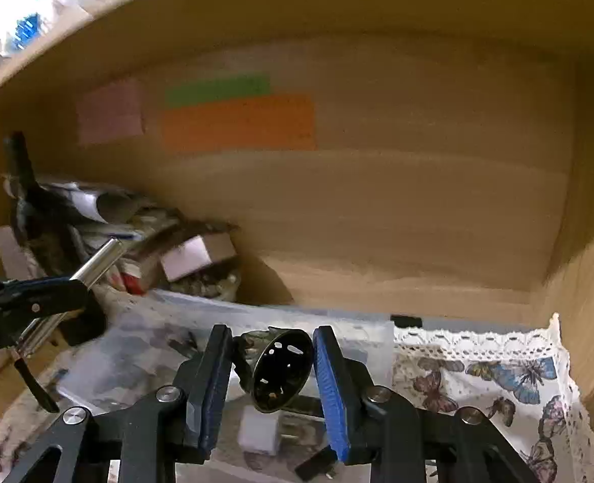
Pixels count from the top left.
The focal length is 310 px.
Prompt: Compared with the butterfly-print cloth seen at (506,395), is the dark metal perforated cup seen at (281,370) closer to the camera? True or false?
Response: true

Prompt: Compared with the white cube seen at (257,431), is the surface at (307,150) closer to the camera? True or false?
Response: false

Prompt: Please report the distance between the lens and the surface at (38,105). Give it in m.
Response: 0.369 m

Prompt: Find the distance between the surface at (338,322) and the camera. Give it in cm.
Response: 35.0 cm

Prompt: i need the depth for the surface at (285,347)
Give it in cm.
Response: 11.4 cm

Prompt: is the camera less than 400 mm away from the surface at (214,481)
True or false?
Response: true

